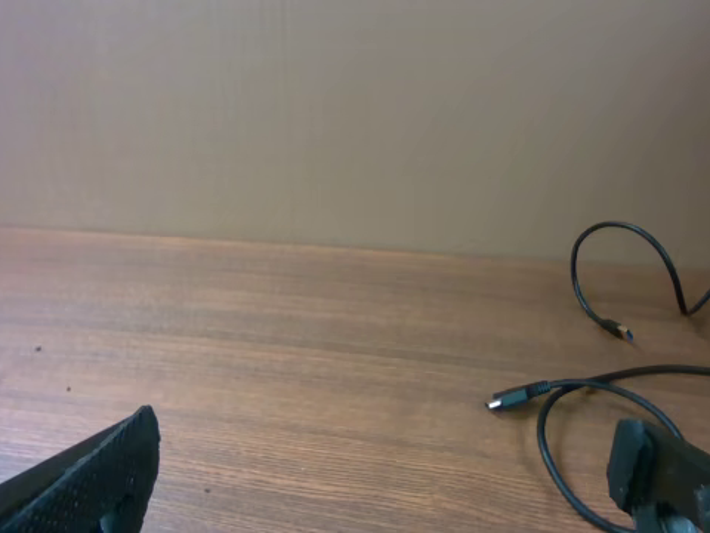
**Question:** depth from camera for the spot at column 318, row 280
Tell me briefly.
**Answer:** In camera coordinates, the spot at column 318, row 280 has a depth of 22.6 in.

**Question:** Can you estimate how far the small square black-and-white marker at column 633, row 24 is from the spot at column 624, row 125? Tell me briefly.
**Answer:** I don't see a small square black-and-white marker.

